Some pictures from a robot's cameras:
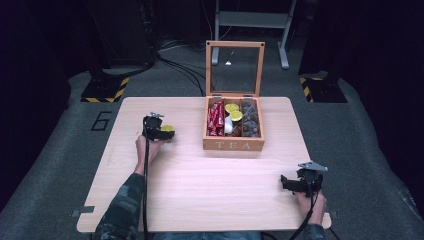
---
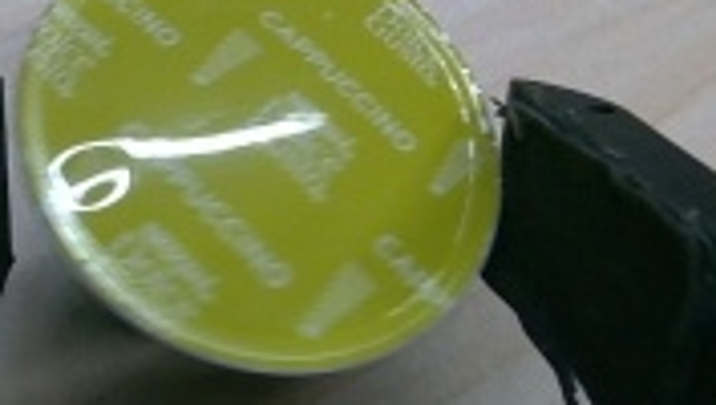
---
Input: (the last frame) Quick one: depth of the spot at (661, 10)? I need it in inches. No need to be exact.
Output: ~6 inches
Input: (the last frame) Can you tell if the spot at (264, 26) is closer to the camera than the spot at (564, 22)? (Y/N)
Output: Y
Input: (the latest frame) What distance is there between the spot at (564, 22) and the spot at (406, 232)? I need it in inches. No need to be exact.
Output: ~3 inches
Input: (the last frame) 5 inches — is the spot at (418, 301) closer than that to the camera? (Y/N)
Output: Y
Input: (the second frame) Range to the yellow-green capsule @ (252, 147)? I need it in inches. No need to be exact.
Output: ~3 inches
